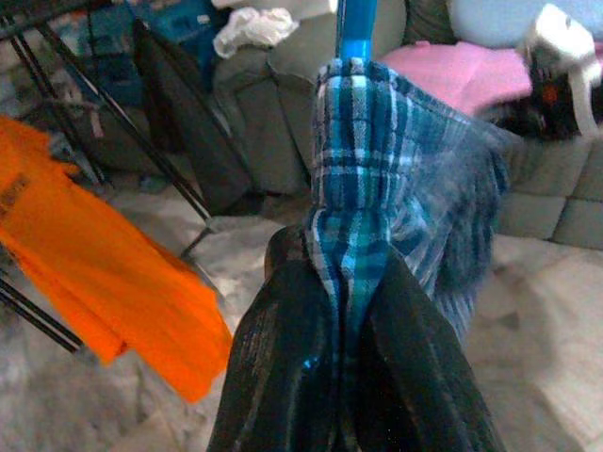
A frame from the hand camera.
camera to point <339, 44> distance pls
Answer in metres. No need to be exact. Answer in JSON. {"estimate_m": 0.08}
Does point <185, 408> fall at a range of less than 0.4 m from the camera? Answer in JSON. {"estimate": false}
What's the camera's distance to point <452, 341> (metres)? No need to be exact. Answer in JSON. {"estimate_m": 0.06}
Camera-to-point <431, 24> range (metres)? No need to be exact. Answer in JSON. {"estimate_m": 1.12}
